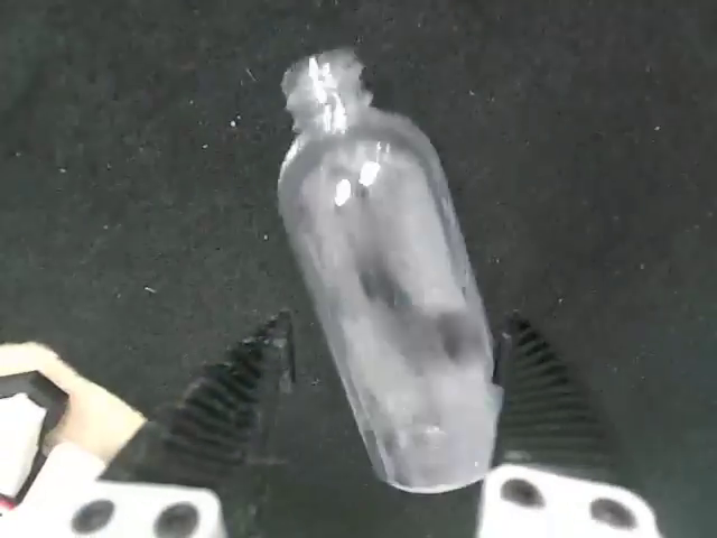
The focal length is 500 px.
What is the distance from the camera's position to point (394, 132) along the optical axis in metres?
0.157

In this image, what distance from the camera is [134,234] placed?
16.5cm

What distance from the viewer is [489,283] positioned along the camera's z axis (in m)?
0.185

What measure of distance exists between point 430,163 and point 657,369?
0.129 metres

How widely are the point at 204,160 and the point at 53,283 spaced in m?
0.066

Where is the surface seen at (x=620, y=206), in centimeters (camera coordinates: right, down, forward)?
(9.0, -2.2, 18.1)

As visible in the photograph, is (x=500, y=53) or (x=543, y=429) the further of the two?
(x=500, y=53)

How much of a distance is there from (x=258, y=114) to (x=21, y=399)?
0.391ft

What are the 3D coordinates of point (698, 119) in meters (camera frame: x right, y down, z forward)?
(0.114, -0.052, 0.174)

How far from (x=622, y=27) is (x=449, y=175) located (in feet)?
0.231

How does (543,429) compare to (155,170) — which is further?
(155,170)

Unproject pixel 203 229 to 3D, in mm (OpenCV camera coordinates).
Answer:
(-54, -13, 166)

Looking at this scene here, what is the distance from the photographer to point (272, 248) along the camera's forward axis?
171 mm

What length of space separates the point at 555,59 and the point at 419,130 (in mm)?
48

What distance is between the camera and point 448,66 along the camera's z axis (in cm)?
15.9

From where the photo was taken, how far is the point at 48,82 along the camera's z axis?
0.487 ft

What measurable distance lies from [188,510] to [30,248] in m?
0.127

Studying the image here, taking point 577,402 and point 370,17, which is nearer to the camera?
point 577,402

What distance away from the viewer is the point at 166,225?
0.541 ft

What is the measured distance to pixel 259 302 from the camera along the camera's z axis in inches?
6.96

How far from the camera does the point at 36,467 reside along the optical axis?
173 millimetres
